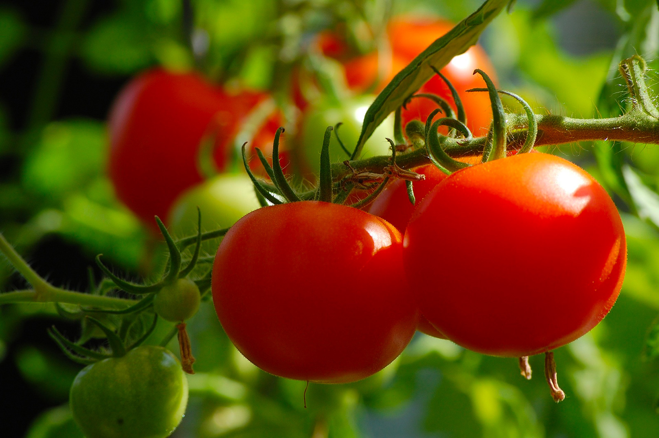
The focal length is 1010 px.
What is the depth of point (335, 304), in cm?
29.1
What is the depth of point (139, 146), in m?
0.557
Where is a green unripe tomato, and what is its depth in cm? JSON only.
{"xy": [213, 206], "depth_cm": 46.3}
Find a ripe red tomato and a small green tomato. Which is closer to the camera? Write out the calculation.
Ripe red tomato: at (516, 255), depth: about 27.8 cm
Small green tomato: at (344, 131), depth: about 48.3 cm
Comparison: 27.8 < 48.3
Closer: ripe red tomato
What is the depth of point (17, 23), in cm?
67.4
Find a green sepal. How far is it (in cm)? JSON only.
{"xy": [496, 120], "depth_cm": 28.8}
